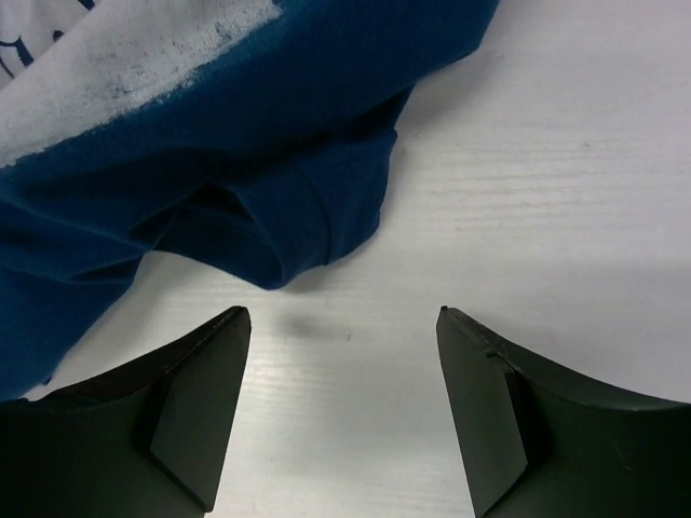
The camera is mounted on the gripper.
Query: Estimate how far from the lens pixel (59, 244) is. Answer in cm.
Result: 13.3cm.
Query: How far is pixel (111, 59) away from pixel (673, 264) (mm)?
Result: Best guess: 198mm.
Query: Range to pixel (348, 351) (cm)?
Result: Roughly 17.8cm.
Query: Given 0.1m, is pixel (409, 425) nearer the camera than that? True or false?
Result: False
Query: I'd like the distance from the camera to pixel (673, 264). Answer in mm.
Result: Depth: 161mm.
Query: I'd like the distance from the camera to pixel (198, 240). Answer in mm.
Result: 169mm or so.
